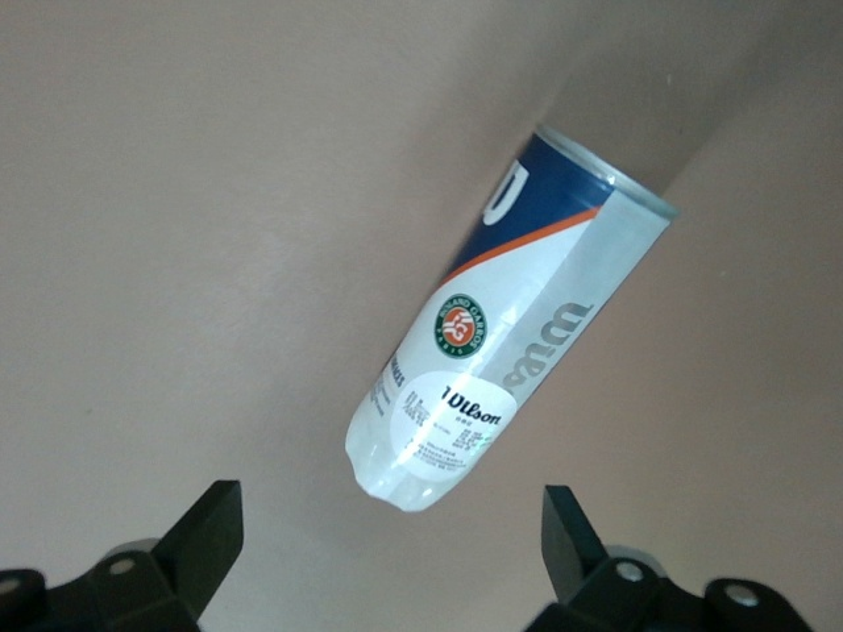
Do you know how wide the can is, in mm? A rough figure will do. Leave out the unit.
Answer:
66
